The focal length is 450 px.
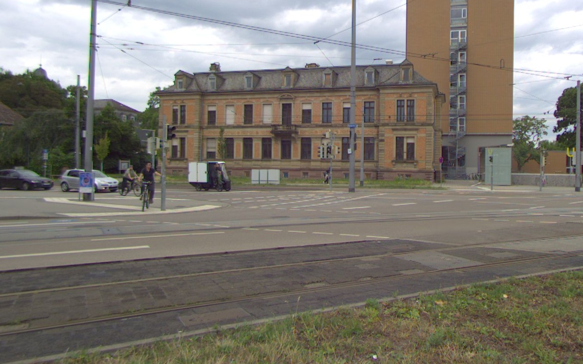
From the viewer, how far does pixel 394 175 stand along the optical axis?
47.7m

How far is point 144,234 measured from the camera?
10262mm

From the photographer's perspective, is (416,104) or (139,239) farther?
(416,104)

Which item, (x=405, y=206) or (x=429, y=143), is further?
(x=429, y=143)

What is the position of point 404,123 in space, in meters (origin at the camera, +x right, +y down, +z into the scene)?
(12.97, -6.47, 49.61)

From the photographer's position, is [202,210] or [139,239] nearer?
[139,239]

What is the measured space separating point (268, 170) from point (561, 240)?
37.5m

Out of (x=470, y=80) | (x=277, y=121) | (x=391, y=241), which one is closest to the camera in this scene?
(x=391, y=241)

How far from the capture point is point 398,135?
50.6 meters

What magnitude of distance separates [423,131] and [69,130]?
45.9 meters

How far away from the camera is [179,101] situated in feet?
196

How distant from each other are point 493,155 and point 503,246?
148 feet

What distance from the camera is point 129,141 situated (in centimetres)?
6876

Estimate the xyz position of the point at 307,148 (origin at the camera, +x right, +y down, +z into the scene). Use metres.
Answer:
(2.23, -4.34, 59.87)

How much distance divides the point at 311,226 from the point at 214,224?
2570 millimetres

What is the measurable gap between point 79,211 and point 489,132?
70105 mm

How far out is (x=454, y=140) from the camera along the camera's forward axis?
72.0 m

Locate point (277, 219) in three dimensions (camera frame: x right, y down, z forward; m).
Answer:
(-0.39, 1.04, 12.92)

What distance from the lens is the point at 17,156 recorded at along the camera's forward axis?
61.0 metres

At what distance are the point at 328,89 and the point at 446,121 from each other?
3033 centimetres

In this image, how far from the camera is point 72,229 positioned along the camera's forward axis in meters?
11.0

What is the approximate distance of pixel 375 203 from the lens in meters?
18.9

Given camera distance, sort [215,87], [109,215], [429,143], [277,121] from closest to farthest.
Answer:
[109,215] → [429,143] → [277,121] → [215,87]
